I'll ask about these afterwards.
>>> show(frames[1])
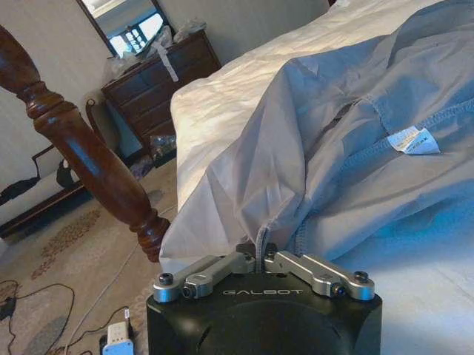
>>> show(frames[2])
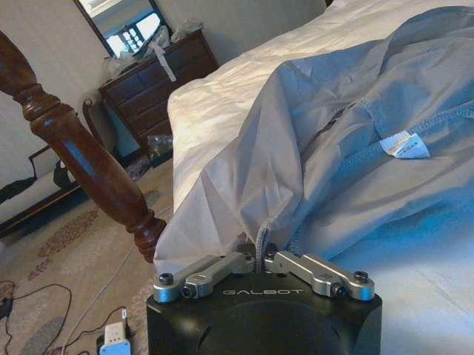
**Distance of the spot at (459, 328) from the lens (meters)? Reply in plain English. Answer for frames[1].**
Relative to the camera, the spot at (459, 328) sits at a depth of 0.15 m.

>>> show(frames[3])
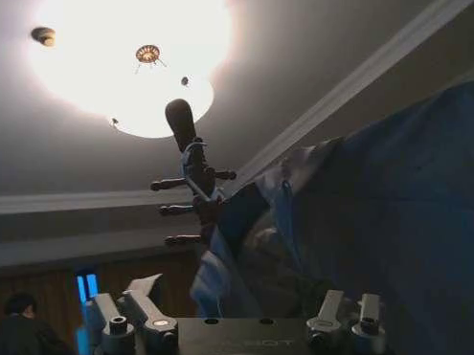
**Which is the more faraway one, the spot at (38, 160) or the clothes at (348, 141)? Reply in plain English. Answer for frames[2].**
Between the spot at (38, 160) and the clothes at (348, 141), the more distant from the lens is the spot at (38, 160).

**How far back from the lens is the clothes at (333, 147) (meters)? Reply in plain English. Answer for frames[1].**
The camera sees the clothes at (333, 147) at a depth of 0.25 m.

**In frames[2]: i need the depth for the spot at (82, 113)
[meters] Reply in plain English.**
The spot at (82, 113) has a depth from the camera of 2.66 m.

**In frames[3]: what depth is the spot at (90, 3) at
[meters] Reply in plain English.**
Relative to the camera, the spot at (90, 3) sits at a depth of 1.72 m.

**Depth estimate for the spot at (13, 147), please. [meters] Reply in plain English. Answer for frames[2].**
Along the camera's viewing axis, the spot at (13, 147) is 3.29 m out.

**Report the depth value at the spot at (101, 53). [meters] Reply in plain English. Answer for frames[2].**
The scene depth at the spot at (101, 53) is 3.16 m.

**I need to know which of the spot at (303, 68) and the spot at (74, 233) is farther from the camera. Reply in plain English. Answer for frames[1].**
Depth comparison of the spot at (303, 68) and the spot at (74, 233): the farther is the spot at (74, 233).

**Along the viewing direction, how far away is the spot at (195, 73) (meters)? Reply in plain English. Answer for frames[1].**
As far as I can tell, the spot at (195, 73) is 3.00 m from the camera.

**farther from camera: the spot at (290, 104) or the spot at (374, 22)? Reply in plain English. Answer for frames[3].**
Of the spot at (290, 104) and the spot at (374, 22), the one farther from the camera is the spot at (290, 104).

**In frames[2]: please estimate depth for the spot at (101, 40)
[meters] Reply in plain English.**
The spot at (101, 40) lies at roughly 3.06 m from the camera.

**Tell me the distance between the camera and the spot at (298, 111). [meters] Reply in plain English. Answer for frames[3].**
The spot at (298, 111) lies at roughly 3.38 m from the camera.

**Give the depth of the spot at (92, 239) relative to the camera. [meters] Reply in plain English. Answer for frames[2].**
The picture puts the spot at (92, 239) at a depth of 2.21 m.

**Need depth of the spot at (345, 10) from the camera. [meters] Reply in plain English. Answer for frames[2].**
The picture puts the spot at (345, 10) at a depth of 1.29 m.

